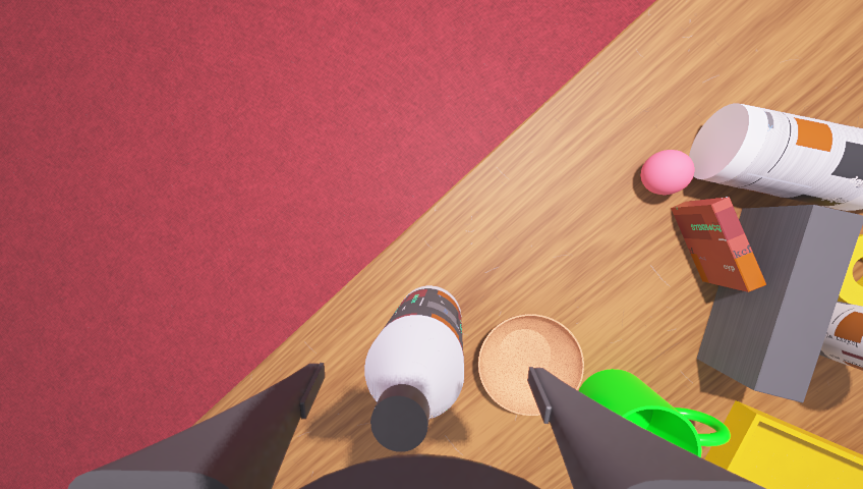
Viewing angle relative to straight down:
5°
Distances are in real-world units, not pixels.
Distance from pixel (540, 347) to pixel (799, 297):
216 mm
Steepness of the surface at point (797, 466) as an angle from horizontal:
0°
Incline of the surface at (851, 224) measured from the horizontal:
0°
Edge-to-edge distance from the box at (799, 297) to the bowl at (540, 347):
127 mm
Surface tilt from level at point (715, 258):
90°
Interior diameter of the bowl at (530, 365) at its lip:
101 mm
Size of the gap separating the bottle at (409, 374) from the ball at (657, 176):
222 mm
